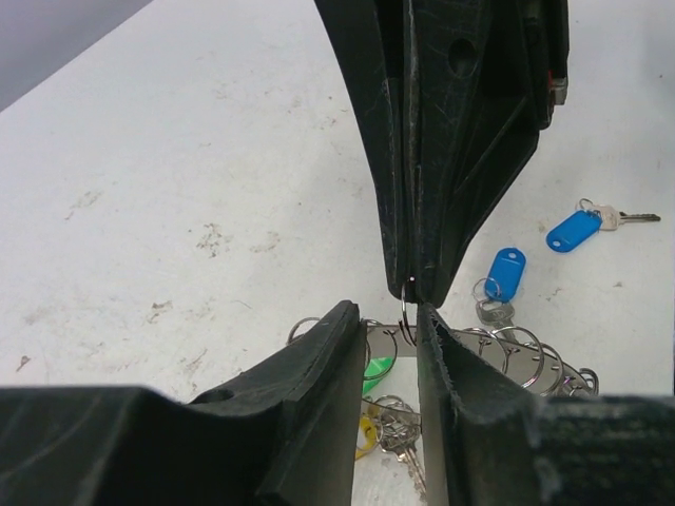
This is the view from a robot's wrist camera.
finger-to-blue tag located at column 580, row 226 gap (millimeters):
249
